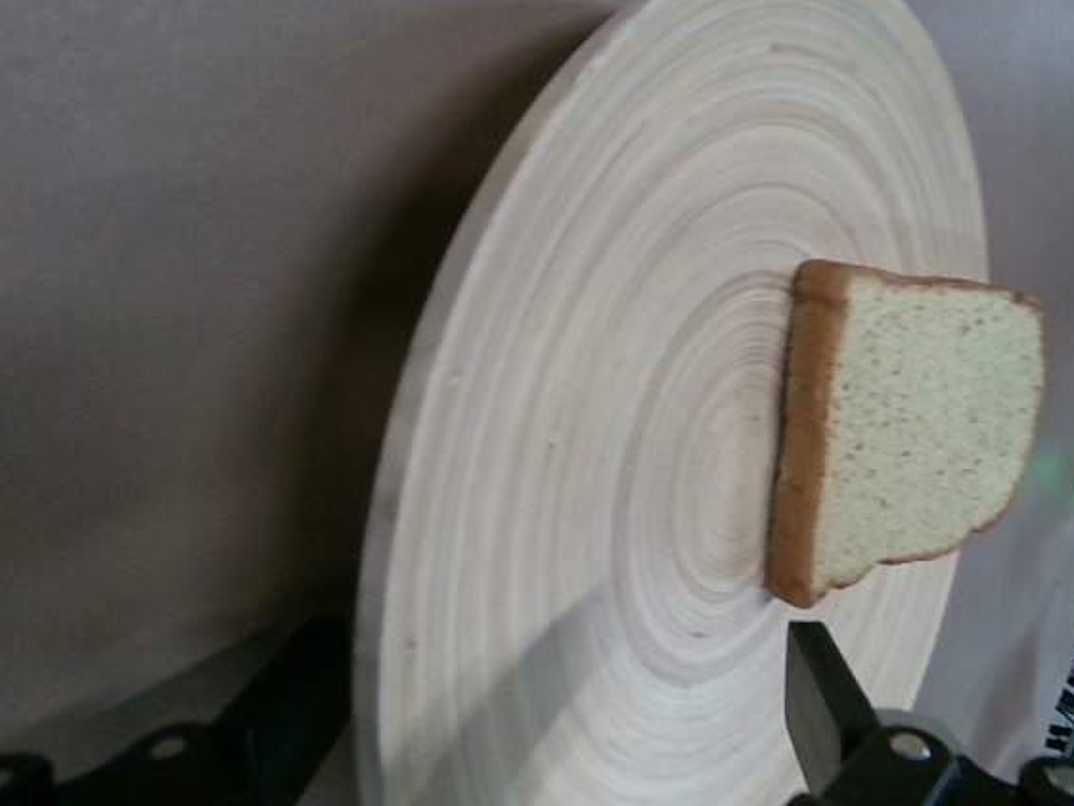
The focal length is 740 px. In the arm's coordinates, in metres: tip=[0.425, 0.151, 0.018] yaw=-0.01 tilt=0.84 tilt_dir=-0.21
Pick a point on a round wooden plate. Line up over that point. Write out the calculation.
Round wooden plate: pixel (569, 642)
Spot straight below the gripper: (557, 628)
Offset right in the picture: about 0.005 m
Offset up in the picture: about -0.007 m
Picture right, in the arm's axes = (cos(yaw), sin(yaw)) = (cos(-0.01), sin(-0.01)) = (1.000, -0.010)
Picture up, in the arm's axes = (-sin(yaw), cos(yaw)) = (0.010, 1.000)
Move = offset right * picture right + offset up * picture up = 0.005 * (1.000, -0.010) + (-0.007) * (0.010, 1.000) = (0.005, -0.007) m
New position = tip + move = (0.425, 0.151) + (0.005, -0.007) = (0.430, 0.144) m
Length of the move = sqrt(0.005^2 + (-0.007)^2) = 0.009 m
Lined up before the move (within 0.02 m)? 0.009 < 0.02, so yes
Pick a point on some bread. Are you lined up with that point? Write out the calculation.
Bread: pixel (914, 376)
Spot straight below the gripper: (557, 628)
Offset right in the picture: about 0.158 m
Offset up in the picture: about 0.029 m
Picture right, in the arm's axes = (cos(yaw), sin(yaw)) = (cos(-0.01), sin(-0.01)) = (1.000, -0.010)
Picture up, in the arm's axes = (-sin(yaw), cos(yaw)) = (0.010, 1.000)
Move = offset right * picture right + offset up * picture up = 0.158 * (1.000, -0.010) + 0.029 * (0.010, 1.000) = (0.158, 0.027) m
New position = tip + move = (0.425, 0.151) + (0.158, 0.027) = (0.583, 0.178) m
Length of the move = sqrt(0.158^2 + 0.027^2) = 0.160 m
Lined up (within 0.02 m)? 0.160 >= 0.02, so no
